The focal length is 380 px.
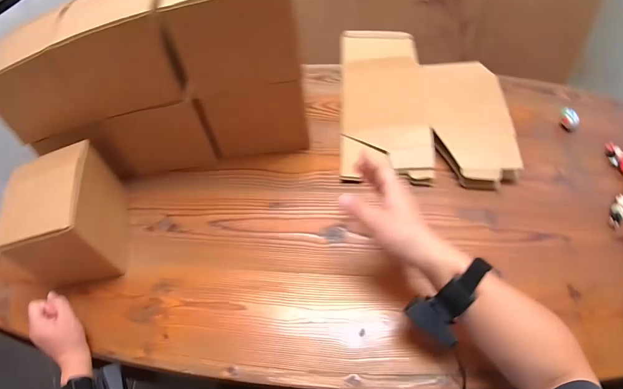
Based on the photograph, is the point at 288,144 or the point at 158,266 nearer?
the point at 158,266

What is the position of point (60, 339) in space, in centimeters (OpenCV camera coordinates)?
(-34.1, 19.1, 41.2)

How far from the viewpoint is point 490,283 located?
1.191ft

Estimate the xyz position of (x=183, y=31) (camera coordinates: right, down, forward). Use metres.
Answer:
(-0.153, -0.204, 0.423)

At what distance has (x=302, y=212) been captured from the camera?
0.574 meters

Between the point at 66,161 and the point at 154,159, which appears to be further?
the point at 154,159

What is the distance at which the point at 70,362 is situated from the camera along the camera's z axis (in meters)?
0.402

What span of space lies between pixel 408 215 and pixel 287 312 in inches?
8.05

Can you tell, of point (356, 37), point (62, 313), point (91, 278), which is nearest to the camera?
point (62, 313)

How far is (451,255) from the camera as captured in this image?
0.381m

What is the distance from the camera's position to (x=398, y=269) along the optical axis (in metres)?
0.512

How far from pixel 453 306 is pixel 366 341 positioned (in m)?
0.126

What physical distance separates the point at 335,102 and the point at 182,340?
0.479 meters

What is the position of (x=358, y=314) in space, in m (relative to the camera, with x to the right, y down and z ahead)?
(0.062, 0.155, 0.477)

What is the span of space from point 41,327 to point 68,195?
191 mm

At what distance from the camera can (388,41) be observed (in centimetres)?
76.6

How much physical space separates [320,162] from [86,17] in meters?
0.425

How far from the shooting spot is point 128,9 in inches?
15.23

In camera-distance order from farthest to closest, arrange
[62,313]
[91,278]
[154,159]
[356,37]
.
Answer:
[356,37]
[154,159]
[91,278]
[62,313]

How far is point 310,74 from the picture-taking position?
0.736 m

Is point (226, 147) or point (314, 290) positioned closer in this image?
point (314, 290)

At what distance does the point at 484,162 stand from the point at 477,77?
0.202 metres

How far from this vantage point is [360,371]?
0.433 m
